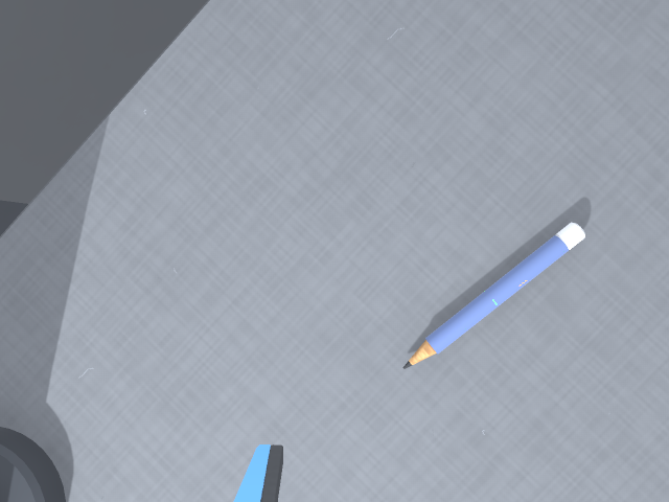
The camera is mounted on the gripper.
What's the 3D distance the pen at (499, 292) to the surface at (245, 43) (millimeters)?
190mm

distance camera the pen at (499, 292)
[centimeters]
27.7cm

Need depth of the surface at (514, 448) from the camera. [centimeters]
28.6cm

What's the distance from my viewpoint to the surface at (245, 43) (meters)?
0.298m

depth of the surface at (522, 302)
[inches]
11.2in

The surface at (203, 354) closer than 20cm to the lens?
Nope

